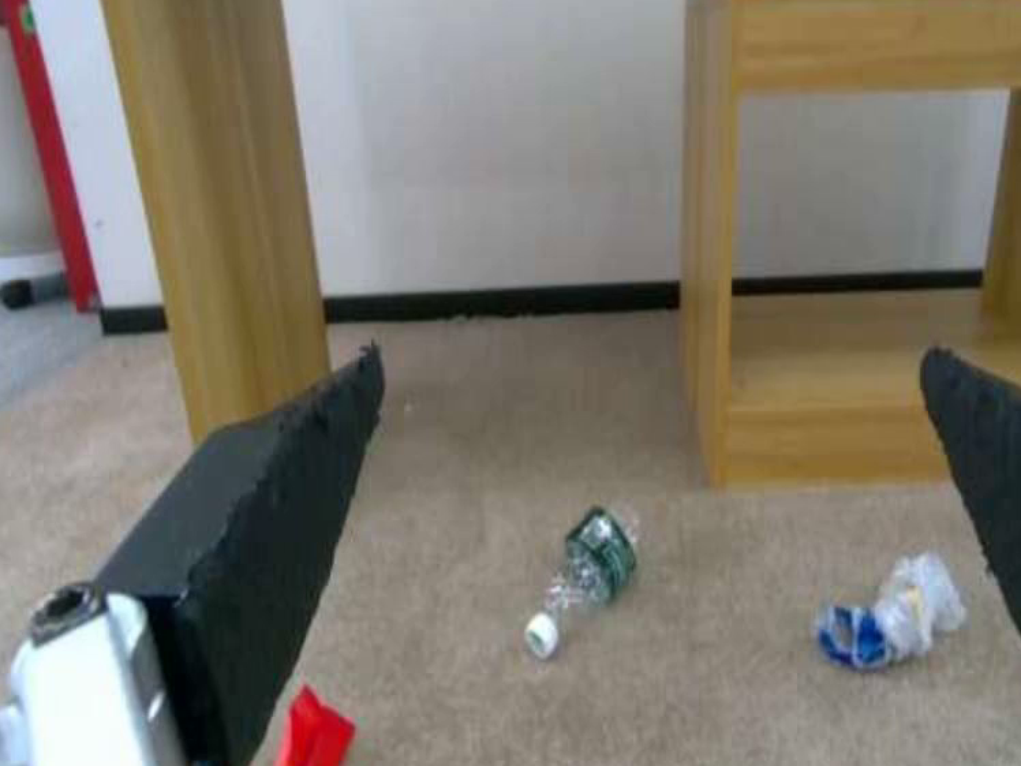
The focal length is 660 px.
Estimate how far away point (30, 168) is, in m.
1.50
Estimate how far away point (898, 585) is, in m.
0.65
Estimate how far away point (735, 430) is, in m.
0.87
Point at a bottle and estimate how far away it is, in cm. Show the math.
Position in the image: (598, 567)
Opposite edges: (557, 572), (615, 597)
Size in pixels = √((615 - 557)² + (597 - 572)²) = 63 px
Physical size ≈ 6.8 cm
Depth = focal length · physical size / size in pixels = 660 · 6.8 / 63 = 71.2 cm
